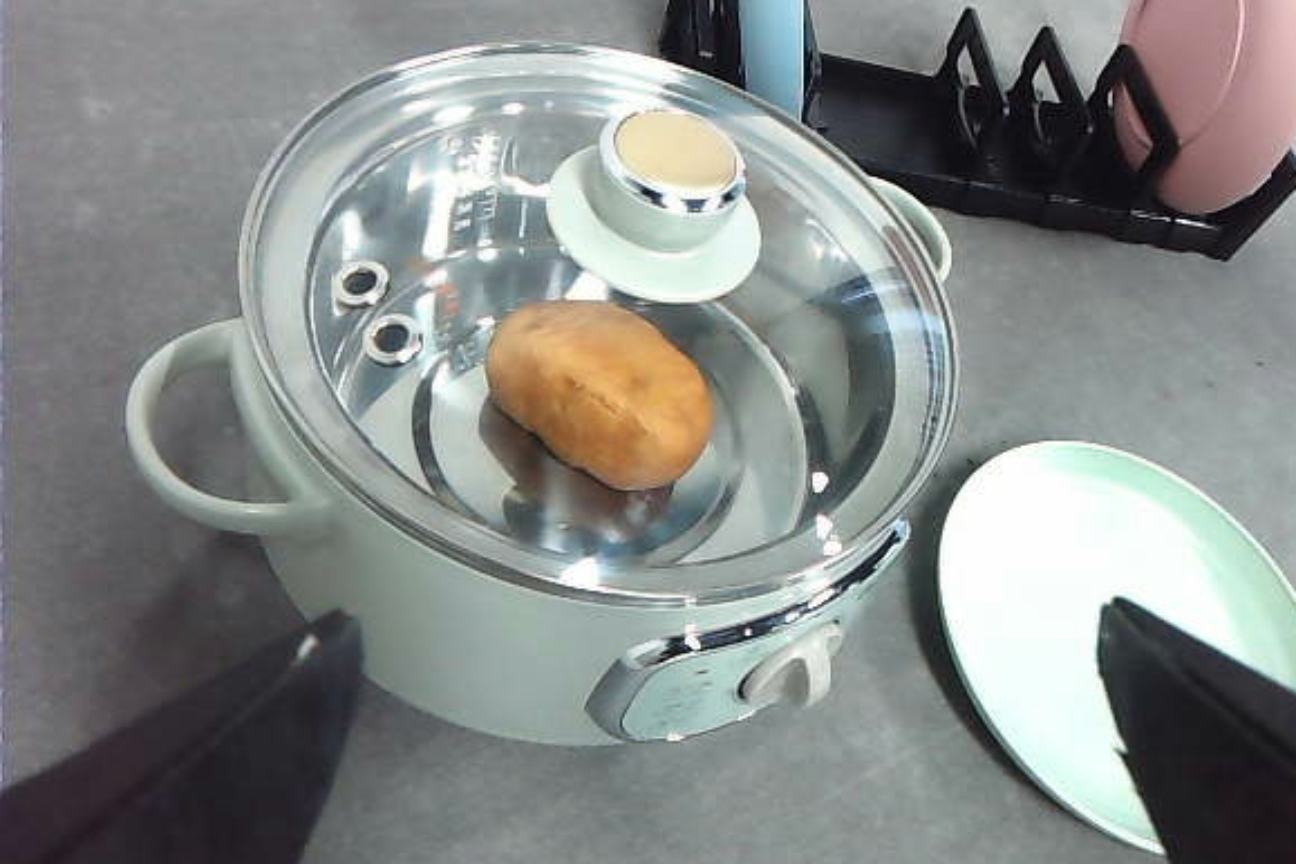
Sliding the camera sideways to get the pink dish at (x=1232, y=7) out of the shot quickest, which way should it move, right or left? left
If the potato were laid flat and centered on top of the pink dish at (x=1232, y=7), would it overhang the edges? no
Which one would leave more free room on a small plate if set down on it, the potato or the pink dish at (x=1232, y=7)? the potato
